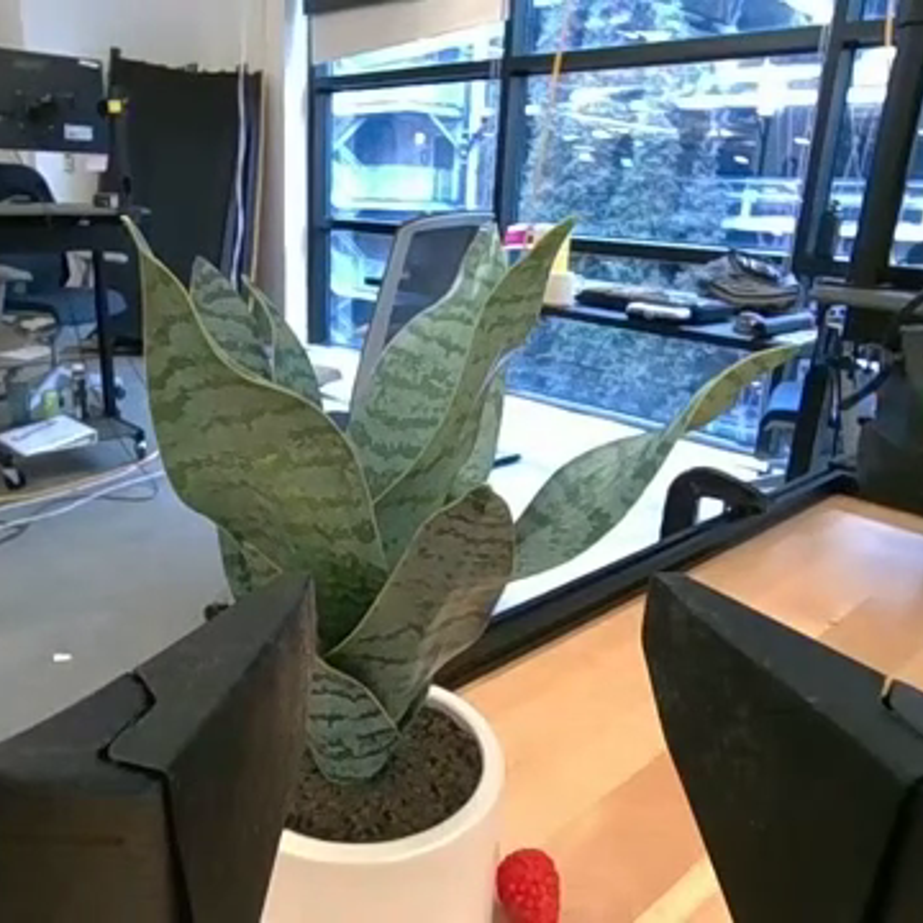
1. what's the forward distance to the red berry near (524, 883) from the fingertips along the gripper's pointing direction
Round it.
Around 0.14 metres
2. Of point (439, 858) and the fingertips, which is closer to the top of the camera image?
The fingertips
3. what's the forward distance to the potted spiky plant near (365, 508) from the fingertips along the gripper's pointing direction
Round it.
Around 0.09 metres
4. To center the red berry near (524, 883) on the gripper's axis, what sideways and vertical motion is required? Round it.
Right 0.03 metres, then down 0.19 metres
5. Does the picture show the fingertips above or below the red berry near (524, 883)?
Above
